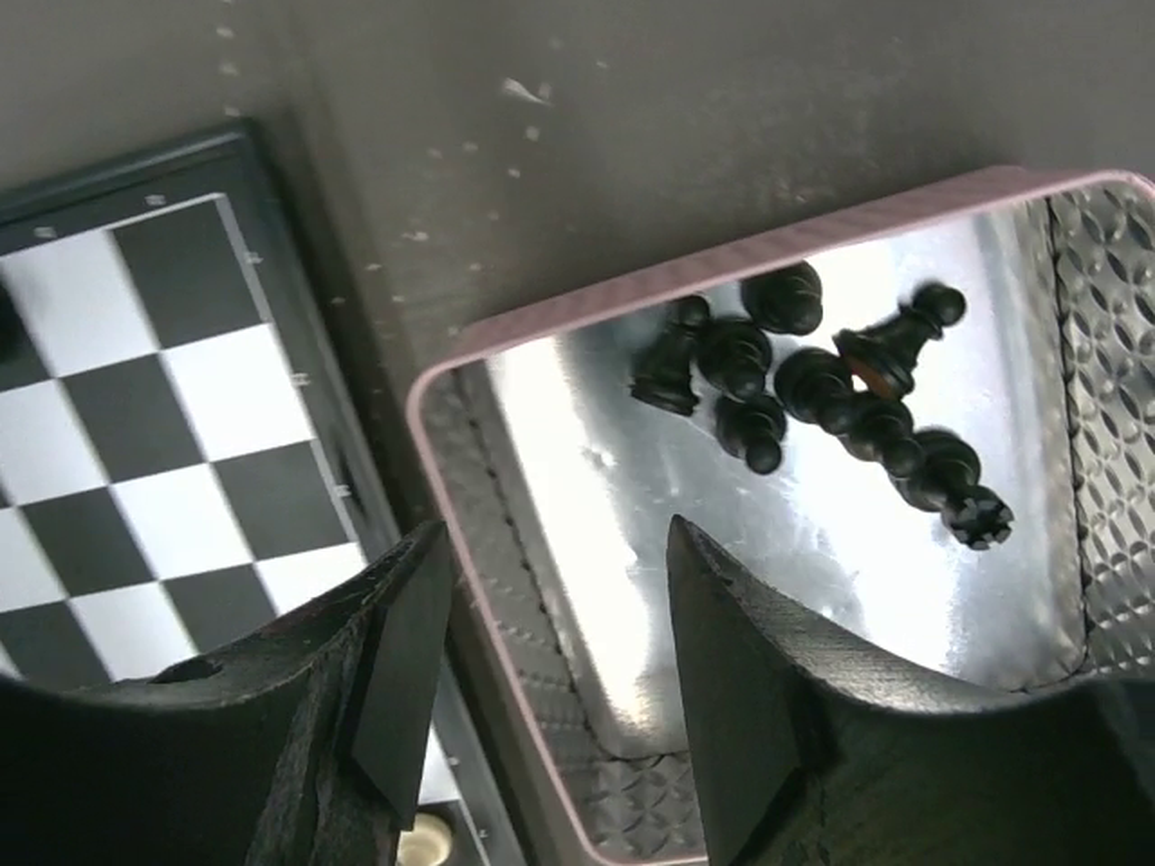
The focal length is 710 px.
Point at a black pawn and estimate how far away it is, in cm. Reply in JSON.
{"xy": [879, 352], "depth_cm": 18.8}
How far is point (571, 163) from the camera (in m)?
0.196
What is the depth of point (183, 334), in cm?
20.1
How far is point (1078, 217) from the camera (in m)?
0.173
